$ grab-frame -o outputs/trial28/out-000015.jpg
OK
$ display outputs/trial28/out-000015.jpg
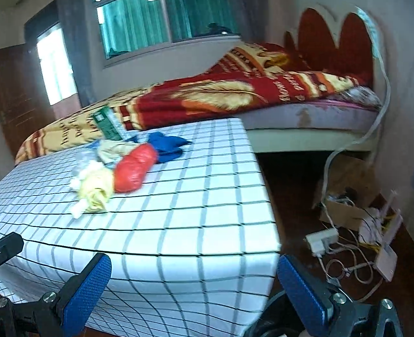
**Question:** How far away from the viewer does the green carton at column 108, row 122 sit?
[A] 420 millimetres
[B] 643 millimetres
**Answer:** [A]

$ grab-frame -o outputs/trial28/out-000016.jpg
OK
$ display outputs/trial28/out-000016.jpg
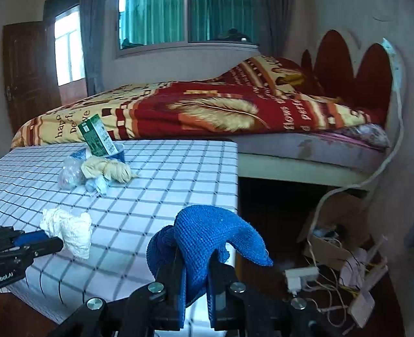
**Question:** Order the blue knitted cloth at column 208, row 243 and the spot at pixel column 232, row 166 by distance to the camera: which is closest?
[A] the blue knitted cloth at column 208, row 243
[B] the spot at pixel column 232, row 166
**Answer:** [A]

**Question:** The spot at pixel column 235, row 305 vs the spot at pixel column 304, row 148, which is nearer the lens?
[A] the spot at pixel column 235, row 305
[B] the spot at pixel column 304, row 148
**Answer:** [A]

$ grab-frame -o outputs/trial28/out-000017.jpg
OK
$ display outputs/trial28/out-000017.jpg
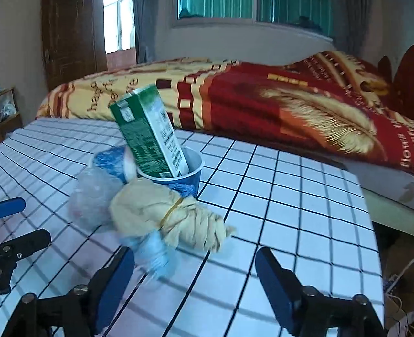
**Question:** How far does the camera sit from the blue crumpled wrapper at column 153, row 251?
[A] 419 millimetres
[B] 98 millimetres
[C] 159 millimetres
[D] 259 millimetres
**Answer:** [C]

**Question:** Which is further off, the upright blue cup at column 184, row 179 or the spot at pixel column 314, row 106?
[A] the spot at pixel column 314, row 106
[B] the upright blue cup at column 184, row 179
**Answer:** [A]

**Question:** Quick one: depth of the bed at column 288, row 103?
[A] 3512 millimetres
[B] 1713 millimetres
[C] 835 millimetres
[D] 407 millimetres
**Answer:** [D]

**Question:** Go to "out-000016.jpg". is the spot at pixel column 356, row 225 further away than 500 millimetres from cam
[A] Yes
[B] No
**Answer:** [A]

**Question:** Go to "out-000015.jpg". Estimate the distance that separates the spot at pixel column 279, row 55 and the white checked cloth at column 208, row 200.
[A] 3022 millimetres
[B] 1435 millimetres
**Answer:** [B]

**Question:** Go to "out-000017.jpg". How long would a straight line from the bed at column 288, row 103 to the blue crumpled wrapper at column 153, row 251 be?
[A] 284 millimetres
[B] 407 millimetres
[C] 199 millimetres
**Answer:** [B]

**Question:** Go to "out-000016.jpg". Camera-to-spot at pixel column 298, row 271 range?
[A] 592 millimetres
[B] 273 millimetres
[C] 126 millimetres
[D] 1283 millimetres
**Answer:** [A]

